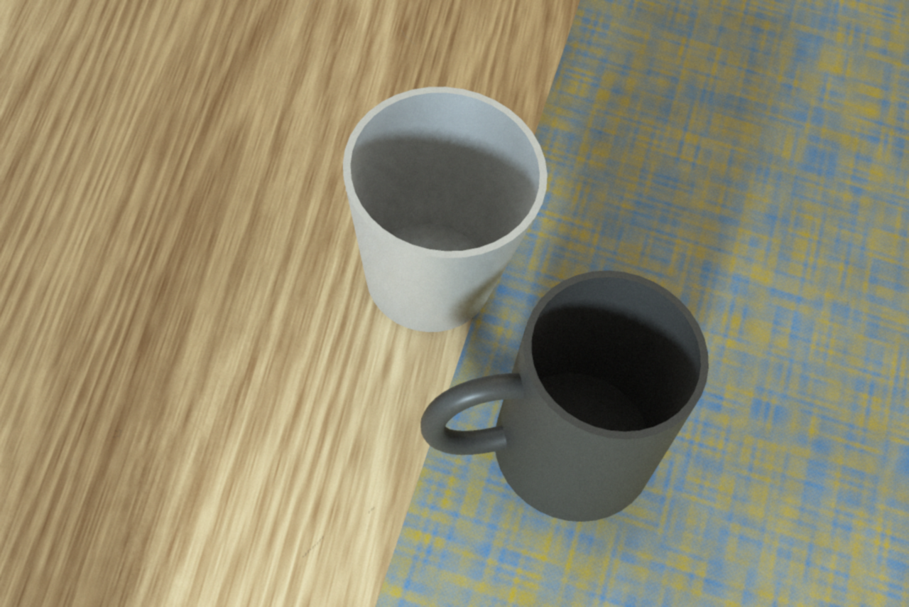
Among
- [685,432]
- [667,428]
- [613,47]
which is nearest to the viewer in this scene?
[667,428]

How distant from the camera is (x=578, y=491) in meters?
0.528

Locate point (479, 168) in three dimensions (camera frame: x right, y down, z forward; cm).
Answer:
(1.1, -5.9, 57.9)

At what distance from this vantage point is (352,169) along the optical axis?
53.4cm

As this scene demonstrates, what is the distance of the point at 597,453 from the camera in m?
0.492

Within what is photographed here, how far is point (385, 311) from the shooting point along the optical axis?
59.2cm

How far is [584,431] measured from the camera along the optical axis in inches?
18.88

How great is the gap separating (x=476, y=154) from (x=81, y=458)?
0.210 meters

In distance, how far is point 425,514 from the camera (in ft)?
1.817

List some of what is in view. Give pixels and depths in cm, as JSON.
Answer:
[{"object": "mug", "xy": [599, 377], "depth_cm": 58.6}]

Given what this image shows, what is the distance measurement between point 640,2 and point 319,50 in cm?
17.2

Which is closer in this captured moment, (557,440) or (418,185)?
(557,440)

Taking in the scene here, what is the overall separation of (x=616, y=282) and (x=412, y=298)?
0.092 m

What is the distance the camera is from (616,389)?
23.03 inches

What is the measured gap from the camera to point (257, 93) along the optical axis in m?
0.649

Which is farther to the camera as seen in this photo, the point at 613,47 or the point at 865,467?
the point at 613,47

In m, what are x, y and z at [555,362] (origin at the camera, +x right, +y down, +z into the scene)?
(0.044, 0.025, 0.573)

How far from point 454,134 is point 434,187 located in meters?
0.035
